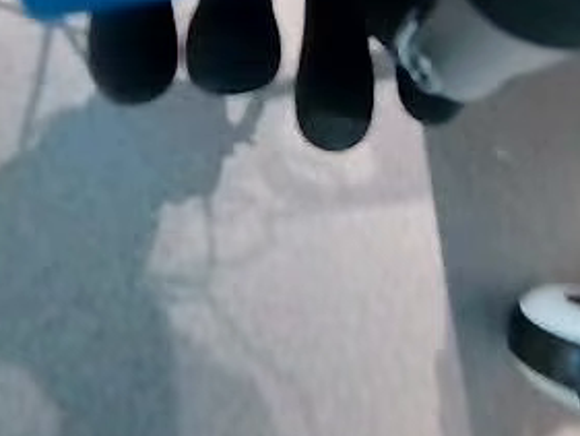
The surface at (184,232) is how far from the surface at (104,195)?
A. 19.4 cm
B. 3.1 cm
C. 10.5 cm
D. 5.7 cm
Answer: D
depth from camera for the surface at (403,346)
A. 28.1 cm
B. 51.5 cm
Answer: B
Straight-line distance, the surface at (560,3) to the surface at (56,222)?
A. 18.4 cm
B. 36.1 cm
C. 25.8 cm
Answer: B
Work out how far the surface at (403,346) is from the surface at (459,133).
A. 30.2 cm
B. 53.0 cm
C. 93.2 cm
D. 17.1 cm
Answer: D
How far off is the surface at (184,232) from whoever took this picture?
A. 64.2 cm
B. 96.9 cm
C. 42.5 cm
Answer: C
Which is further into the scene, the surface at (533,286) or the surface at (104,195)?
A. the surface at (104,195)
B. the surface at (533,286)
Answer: B
